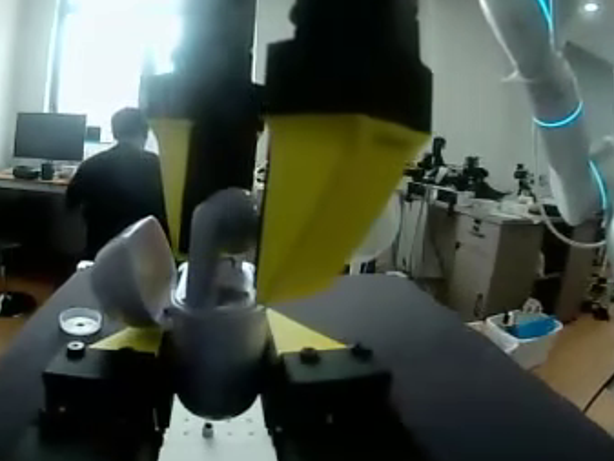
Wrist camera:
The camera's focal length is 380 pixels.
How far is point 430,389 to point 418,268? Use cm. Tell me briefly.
Roughly 216 cm in a straight line.
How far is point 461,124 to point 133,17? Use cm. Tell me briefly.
Roughly 268 cm in a straight line.
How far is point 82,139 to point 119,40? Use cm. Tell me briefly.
Roughly 85 cm in a straight line.
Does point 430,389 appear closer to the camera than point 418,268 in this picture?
Yep.
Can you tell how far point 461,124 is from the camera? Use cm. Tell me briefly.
The depth is 279 cm.
